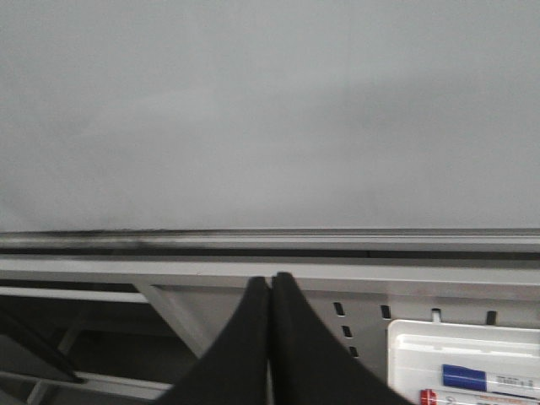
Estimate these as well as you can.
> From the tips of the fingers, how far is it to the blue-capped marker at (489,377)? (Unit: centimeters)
28.1
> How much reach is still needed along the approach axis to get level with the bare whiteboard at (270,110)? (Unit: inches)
4.8
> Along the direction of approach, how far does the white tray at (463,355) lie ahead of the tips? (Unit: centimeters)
17.0
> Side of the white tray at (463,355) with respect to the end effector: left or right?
right
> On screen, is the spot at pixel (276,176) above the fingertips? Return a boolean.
true
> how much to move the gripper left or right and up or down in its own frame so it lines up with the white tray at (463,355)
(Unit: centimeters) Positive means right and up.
[15.7, -17.2]
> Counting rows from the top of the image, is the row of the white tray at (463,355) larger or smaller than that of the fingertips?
larger
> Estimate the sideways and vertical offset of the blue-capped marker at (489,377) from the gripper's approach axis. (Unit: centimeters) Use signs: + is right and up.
[16.7, -17.2]
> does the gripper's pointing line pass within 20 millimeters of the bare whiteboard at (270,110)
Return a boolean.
false
